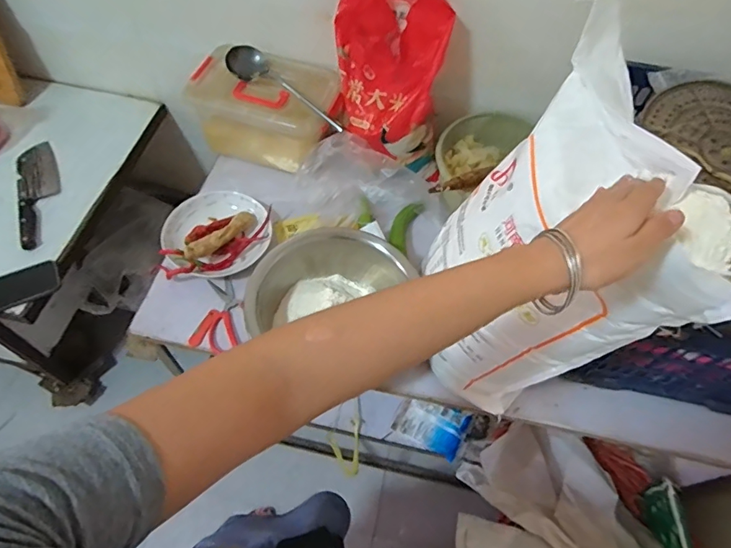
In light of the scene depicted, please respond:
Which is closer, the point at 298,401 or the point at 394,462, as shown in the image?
the point at 298,401

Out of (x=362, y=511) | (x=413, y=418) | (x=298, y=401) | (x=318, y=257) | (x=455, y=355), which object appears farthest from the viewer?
(x=362, y=511)

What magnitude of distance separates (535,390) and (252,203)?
622mm

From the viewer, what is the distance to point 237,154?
1.03m

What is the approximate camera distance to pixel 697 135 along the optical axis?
764 mm

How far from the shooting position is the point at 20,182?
103.9 cm

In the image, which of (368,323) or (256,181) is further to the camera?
(256,181)

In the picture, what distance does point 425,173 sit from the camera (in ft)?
3.31

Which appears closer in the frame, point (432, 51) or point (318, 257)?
point (432, 51)

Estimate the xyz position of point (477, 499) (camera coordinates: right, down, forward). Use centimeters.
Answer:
(32.5, 65.7, 139.1)

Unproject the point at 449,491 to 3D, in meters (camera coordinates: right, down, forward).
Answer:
(0.247, 0.641, 1.402)

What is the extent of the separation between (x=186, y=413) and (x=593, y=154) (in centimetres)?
44.2

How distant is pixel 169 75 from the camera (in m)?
1.46

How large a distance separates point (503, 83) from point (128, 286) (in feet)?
3.44

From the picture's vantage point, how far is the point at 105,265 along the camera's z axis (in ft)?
4.17

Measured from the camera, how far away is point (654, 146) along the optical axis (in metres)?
0.44

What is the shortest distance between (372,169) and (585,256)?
1.968 ft

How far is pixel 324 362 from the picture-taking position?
1.070 feet

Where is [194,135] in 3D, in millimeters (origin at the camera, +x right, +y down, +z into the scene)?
(-496, -402, 1375)

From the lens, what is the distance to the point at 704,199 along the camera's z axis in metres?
0.43

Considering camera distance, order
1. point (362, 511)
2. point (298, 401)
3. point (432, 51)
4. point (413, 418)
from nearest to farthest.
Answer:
point (298, 401)
point (432, 51)
point (413, 418)
point (362, 511)

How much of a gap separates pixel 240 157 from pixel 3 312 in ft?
1.76

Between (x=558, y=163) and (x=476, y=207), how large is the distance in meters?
0.15
